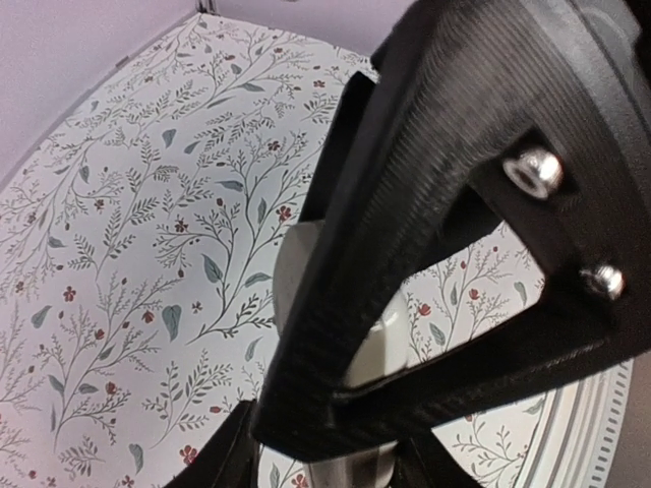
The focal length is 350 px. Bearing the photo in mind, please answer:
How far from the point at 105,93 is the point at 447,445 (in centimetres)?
61.8

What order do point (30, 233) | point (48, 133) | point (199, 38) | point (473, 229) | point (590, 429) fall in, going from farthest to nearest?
1. point (199, 38)
2. point (48, 133)
3. point (30, 233)
4. point (590, 429)
5. point (473, 229)

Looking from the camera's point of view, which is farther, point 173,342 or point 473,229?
point 173,342

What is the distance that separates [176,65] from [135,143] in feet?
0.535

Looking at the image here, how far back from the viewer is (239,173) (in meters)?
0.365

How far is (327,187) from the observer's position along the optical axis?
98 mm

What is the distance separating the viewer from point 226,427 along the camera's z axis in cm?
7.4

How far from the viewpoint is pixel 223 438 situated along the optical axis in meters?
0.069

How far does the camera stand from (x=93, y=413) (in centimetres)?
24.2

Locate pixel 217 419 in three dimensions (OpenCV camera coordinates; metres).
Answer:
(-0.088, 0.151, 0.254)

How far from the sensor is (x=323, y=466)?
7.1cm

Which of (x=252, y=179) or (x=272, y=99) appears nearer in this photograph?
(x=252, y=179)

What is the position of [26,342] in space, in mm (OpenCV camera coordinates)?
(-310, 109, 261)

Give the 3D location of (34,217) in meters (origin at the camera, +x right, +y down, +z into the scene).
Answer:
(-0.356, -0.027, 0.326)

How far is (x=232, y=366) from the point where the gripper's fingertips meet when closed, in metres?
0.207

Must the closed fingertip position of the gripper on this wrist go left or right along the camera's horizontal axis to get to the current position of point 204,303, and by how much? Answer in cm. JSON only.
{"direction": "left", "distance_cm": 10.7}

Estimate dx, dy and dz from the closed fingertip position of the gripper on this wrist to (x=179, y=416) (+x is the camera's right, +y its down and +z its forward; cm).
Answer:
(-12.2, 9.9, 16.0)

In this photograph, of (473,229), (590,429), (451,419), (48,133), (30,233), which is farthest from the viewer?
(48,133)

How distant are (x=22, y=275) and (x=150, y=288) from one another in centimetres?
17.8

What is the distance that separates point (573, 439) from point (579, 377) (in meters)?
0.346

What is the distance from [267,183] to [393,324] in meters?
0.320

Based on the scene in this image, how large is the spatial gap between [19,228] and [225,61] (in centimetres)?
36.9

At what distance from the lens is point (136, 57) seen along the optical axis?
466 mm

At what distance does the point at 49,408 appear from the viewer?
23.6 centimetres

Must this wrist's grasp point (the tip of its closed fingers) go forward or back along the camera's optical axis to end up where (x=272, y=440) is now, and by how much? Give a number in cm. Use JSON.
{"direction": "back", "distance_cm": 3.6}

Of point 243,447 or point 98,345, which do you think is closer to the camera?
point 243,447

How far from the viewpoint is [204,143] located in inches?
15.03
